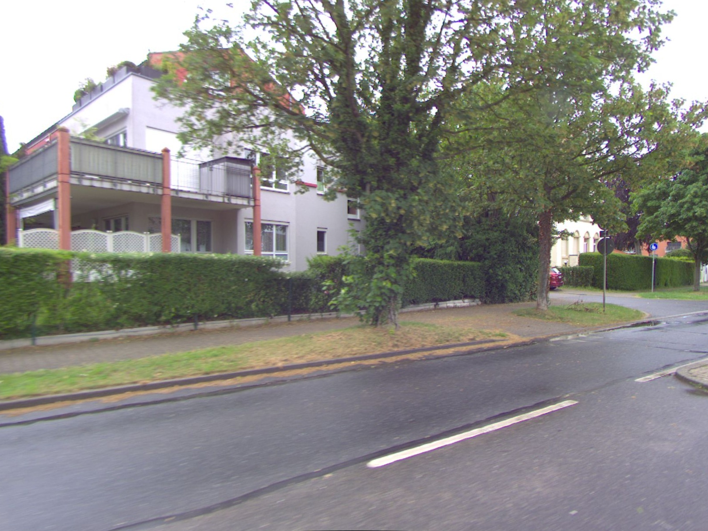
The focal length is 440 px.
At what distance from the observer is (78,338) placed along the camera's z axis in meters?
8.47

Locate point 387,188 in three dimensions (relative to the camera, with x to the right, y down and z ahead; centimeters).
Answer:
(71, -156, 921)

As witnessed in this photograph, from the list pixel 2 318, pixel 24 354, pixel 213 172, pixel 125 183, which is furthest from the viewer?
pixel 213 172

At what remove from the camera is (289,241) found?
18.1m

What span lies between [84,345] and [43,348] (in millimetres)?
599

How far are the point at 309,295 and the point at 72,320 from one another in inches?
228

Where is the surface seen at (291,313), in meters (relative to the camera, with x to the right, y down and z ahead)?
(-1.71, 1.26, 11.87)

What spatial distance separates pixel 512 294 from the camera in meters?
19.4

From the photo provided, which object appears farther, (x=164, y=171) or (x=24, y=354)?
(x=164, y=171)

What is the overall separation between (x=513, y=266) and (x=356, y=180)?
11889mm

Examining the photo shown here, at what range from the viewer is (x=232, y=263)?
10.6 m

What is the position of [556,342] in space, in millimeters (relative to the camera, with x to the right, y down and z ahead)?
(4352, 1588, 9291)

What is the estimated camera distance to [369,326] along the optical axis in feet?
30.2

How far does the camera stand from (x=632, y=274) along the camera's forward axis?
30.3 meters

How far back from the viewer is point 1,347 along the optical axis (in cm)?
765

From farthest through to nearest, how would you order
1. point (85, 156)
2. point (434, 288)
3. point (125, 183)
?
point (434, 288), point (125, 183), point (85, 156)

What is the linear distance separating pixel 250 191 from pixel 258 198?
97 cm

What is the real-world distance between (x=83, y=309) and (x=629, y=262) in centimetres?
3228

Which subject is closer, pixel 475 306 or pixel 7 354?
pixel 7 354

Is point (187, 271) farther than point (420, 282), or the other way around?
point (420, 282)

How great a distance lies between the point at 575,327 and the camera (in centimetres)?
1186

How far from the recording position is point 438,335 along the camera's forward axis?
30.7 feet

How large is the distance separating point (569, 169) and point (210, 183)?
11.5 m
